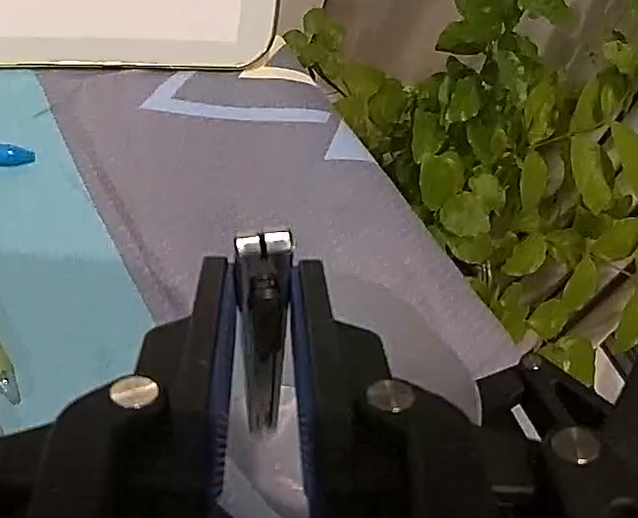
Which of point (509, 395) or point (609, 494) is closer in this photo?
point (609, 494)

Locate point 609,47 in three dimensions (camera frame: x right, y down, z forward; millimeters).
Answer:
(292, -193, 518)

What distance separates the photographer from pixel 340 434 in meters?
0.08

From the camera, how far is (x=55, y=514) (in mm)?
58

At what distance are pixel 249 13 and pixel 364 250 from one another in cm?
15.2

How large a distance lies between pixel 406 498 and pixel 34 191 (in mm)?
249

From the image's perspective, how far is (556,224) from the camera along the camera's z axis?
2.134 feet

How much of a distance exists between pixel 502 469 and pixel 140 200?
0.24 metres

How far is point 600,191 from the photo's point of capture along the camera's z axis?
1.837ft

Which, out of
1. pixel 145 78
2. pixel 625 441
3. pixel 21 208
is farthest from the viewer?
pixel 145 78

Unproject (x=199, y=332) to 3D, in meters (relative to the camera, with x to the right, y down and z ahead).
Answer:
(-0.019, 0.012, 0.095)

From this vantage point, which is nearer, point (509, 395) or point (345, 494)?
point (345, 494)

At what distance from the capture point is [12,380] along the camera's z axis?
8.43 inches

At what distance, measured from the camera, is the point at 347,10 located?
3.226 ft

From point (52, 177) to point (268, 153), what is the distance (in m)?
0.12

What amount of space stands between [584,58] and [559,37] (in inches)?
1.62

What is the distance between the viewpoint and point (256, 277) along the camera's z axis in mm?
116

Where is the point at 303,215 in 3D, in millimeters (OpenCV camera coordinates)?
(-8, -22, 304)

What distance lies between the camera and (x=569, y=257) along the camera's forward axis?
2.034 ft

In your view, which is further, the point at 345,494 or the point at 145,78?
the point at 145,78

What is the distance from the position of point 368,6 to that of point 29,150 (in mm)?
818

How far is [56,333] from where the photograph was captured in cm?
23.3

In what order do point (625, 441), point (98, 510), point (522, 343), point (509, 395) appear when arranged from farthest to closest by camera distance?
point (522, 343), point (509, 395), point (625, 441), point (98, 510)
